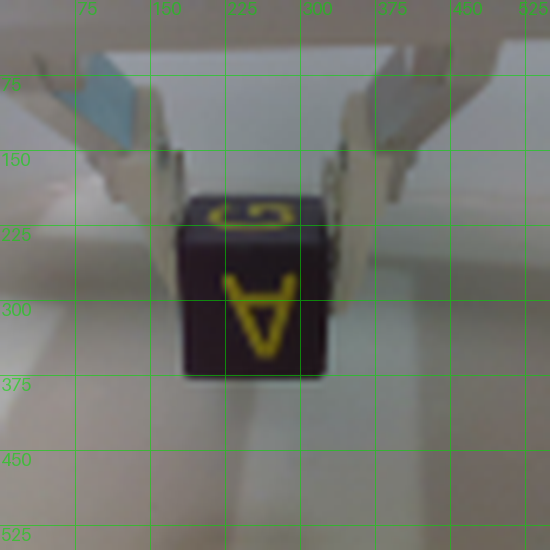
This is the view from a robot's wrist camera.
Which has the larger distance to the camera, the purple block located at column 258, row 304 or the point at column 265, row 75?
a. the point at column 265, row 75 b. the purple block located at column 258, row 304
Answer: a. the point at column 265, row 75
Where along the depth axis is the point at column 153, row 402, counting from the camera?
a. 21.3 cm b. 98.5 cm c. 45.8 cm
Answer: a. 21.3 cm
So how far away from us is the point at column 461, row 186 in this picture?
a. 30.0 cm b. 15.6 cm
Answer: a. 30.0 cm
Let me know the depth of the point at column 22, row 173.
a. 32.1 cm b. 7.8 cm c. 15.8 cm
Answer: a. 32.1 cm
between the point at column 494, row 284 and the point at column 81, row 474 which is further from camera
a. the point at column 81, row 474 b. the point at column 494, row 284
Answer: b. the point at column 494, row 284
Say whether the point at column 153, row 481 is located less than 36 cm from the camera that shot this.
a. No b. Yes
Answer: b. Yes
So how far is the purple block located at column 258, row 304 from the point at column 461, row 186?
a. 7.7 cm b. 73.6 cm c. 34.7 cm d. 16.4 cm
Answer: d. 16.4 cm
